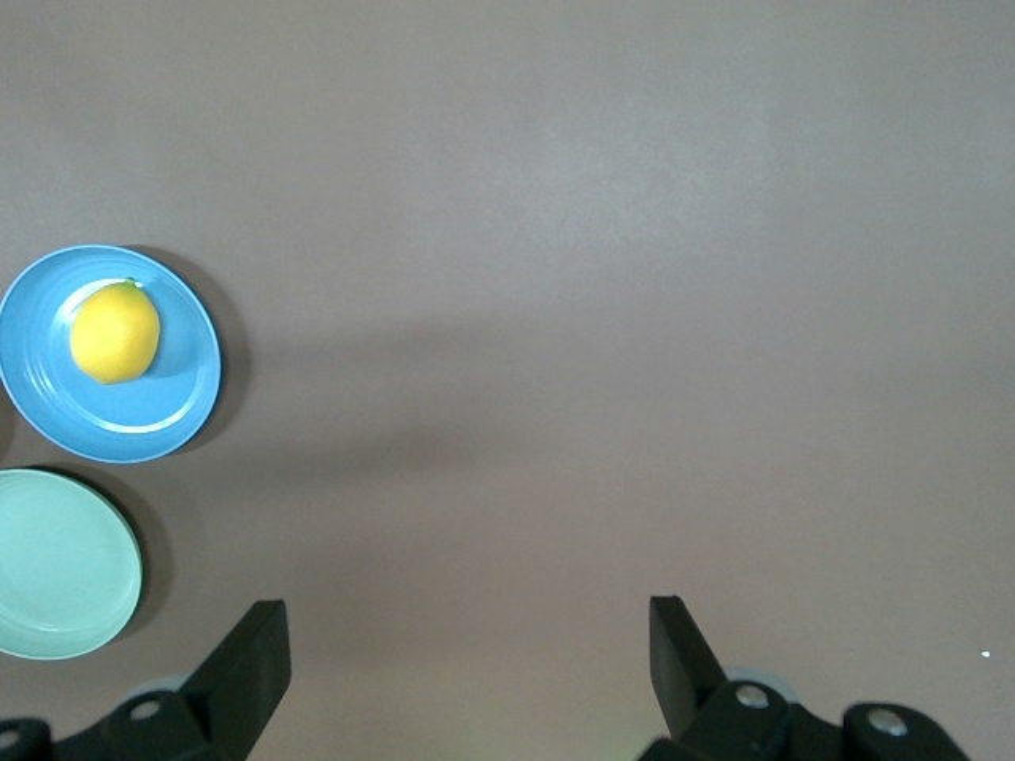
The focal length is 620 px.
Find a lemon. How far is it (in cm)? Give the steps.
Pixel: (114, 333)
Endpoints: (94, 292), (135, 376)
Size in pixels = sqrt((135 - 94)**2 + (376 - 292)**2) = 93 px
Real size ~ 7.6 cm
Distance = focal length * real size / size in pixels = 620 * 7.6 / 93 = 50.7 cm
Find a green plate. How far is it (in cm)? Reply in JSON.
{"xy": [56, 563], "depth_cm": 59.4}
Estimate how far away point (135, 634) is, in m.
0.627
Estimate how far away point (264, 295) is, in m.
0.560
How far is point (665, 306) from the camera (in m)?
0.563
